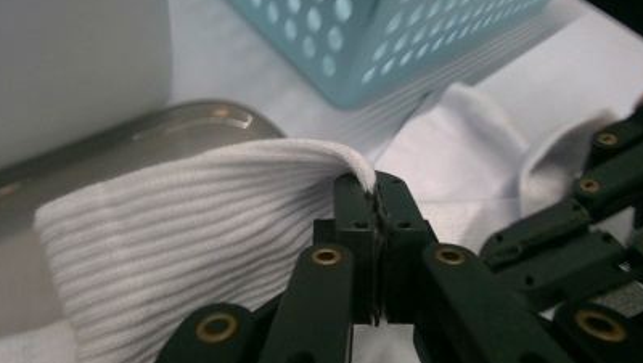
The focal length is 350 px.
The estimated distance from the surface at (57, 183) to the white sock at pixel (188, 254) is 0.07 m.
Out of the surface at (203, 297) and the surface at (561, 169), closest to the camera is the surface at (203, 297).
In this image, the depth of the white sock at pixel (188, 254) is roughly 0.10 m.
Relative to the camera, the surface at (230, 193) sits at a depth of 0.10 m.
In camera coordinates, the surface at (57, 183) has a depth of 0.13 m.
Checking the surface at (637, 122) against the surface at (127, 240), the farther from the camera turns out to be the surface at (637, 122).
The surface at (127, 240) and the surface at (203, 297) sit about 0.03 m from each other.
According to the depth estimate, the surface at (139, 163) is 0.14 m from the camera.
